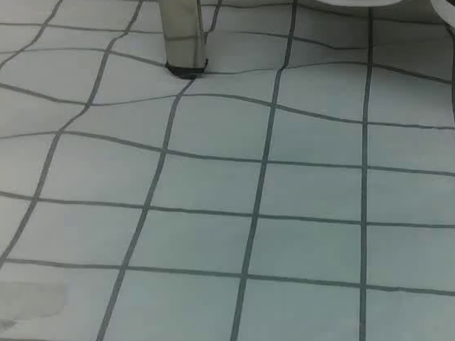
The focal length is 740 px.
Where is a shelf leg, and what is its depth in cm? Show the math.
Location: (181, 20)
Edge pixels: (161, 23), (202, 18)
Apparent size = √((202 - 161)² + (23 - 18)²) = 41 px
Physical size ≈ 2.1 cm
Distance = focal length × physical size / apparent size = 740 × 2.1 / 41 = 37.9 cm
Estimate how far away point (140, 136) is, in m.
0.362
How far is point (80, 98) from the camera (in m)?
0.386
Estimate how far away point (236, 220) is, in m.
0.325
